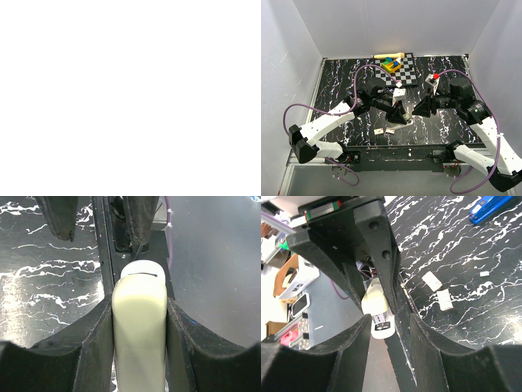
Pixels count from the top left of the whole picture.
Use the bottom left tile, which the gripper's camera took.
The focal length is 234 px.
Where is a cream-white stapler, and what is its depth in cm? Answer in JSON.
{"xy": [138, 331], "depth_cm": 11.8}
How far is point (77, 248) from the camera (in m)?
0.438
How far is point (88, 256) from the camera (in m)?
0.440
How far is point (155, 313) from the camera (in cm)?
11.4
